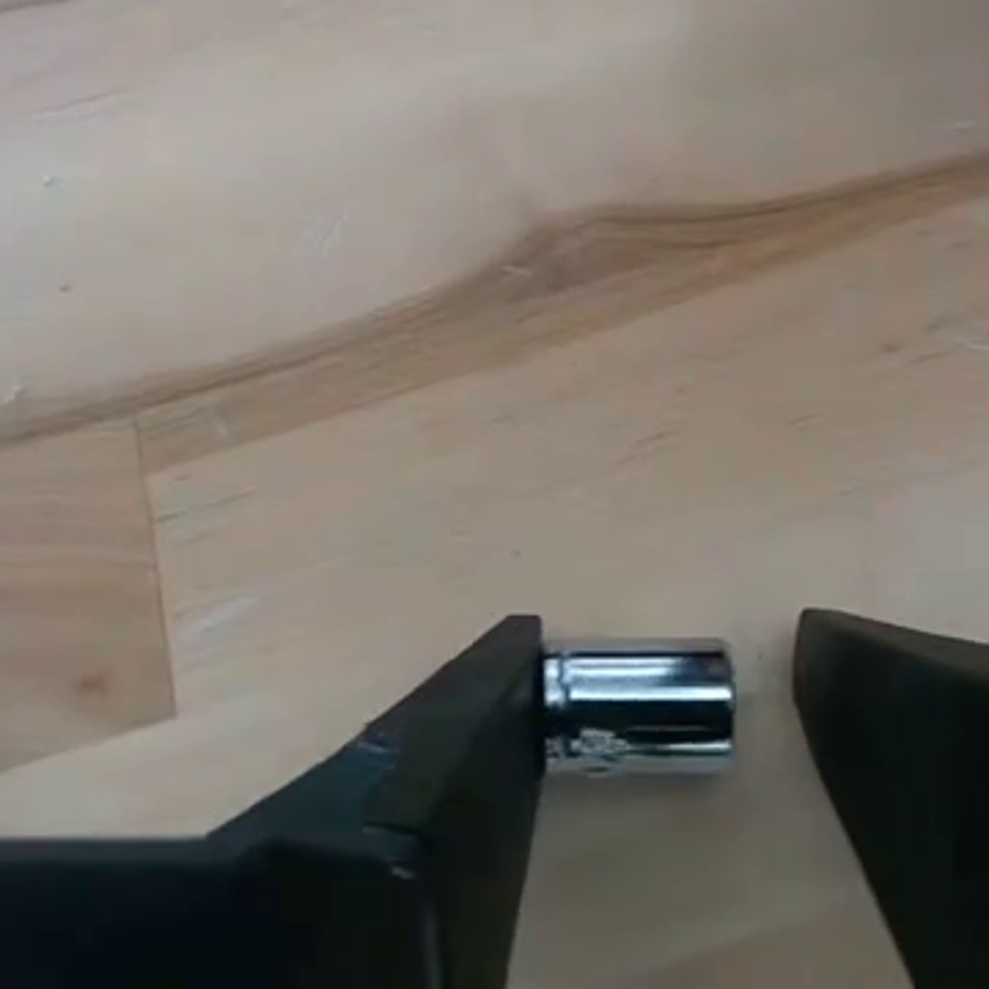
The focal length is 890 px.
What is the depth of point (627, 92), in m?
0.134
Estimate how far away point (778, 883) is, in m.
0.099
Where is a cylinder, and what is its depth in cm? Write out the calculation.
Pixel: (641, 690)
Opposite edges: (640, 641), (640, 773)
Size in the image = 773 - 641 = 132 px
Actual size ≈ 1.5 cm
Depth = focal length · actual size / size in the image = 890 · 1.5 / 132 = 10.1 cm
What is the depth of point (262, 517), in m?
0.115
